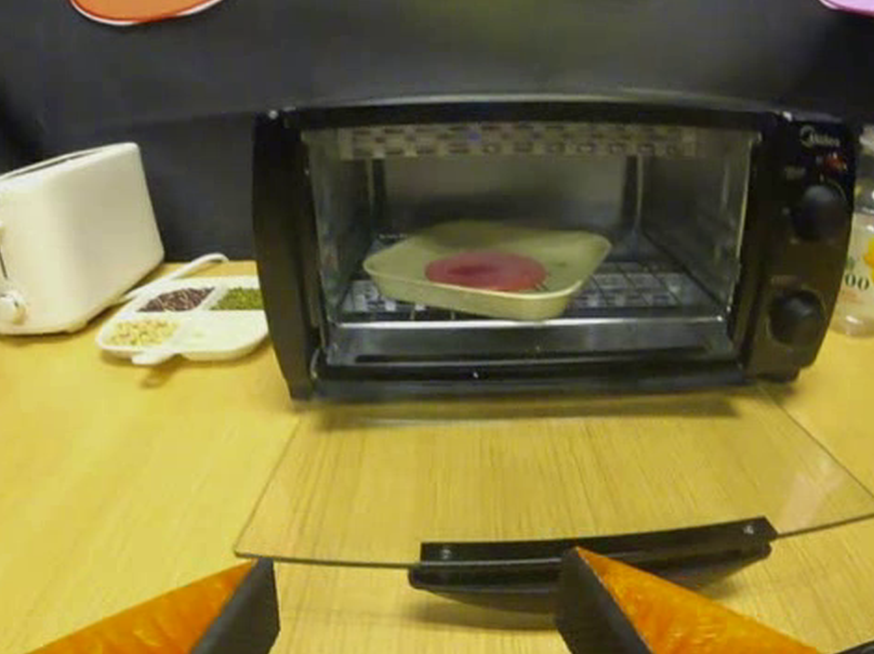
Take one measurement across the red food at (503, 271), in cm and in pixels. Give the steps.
Physical size ~ 7.7 cm
Edges: (426, 271), (545, 271)
Apparent size = 545 - 426 = 119 px
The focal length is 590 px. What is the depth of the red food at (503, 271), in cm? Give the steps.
Distance = focal length * physical size / apparent size = 590 * 7.7 / 119 = 38.2 cm
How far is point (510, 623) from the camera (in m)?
0.198
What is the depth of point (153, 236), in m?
0.597
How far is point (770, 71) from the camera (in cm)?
61.7
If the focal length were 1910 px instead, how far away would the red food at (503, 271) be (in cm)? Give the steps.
Distance = focal length * physical size / apparent size = 1910 * 7.7 / 119 = 123.6 cm
